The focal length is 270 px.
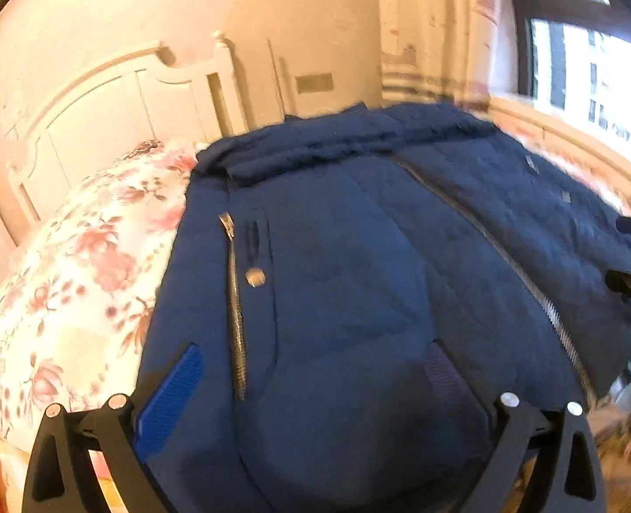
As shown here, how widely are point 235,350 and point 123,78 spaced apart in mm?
1398

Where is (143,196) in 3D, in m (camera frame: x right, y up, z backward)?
(-0.267, 0.097, -0.353)

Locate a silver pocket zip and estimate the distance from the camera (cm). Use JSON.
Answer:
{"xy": [236, 304], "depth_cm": 16.8}

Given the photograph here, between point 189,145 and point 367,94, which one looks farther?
point 367,94

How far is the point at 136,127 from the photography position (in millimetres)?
986

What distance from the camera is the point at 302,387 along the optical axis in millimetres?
116

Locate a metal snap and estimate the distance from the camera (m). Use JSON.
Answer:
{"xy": [254, 278], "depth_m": 0.182}

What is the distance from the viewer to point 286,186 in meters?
0.278

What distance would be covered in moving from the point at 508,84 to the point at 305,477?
1319 mm

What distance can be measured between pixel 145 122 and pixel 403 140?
4.045 ft

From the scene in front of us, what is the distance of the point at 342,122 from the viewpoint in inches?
13.94

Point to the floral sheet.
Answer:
[74,265]

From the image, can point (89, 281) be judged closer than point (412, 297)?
No

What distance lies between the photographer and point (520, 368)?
3.74 inches

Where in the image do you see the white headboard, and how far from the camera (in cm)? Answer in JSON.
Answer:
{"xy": [118, 112], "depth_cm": 90.2}

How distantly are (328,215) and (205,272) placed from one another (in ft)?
0.357

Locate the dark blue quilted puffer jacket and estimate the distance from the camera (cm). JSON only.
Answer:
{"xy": [359, 287], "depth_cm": 15.7}

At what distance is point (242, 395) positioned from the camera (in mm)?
118

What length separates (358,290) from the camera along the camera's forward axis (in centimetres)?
15.5

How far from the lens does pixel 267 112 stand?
1.147 meters

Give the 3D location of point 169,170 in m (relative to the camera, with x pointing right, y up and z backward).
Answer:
(-0.273, 0.164, -0.438)

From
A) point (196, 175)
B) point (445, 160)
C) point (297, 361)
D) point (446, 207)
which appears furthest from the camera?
point (196, 175)
